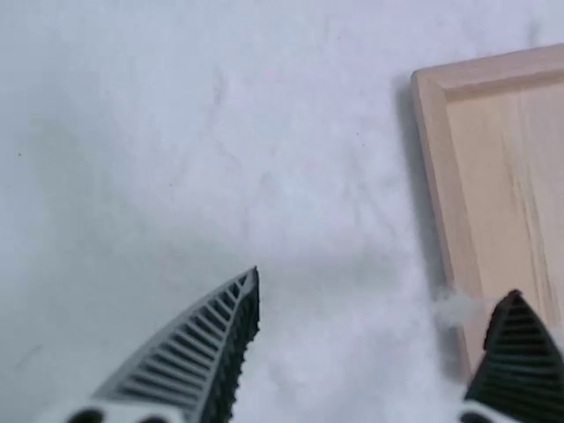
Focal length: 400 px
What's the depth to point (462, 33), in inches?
5.8 inches
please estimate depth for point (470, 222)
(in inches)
5.6 inches
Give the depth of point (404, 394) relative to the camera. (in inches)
5.6 inches
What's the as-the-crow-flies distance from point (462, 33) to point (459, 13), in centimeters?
0.8 centimeters
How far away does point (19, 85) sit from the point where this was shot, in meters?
0.170 meters
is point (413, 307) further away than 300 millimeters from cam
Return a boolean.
False
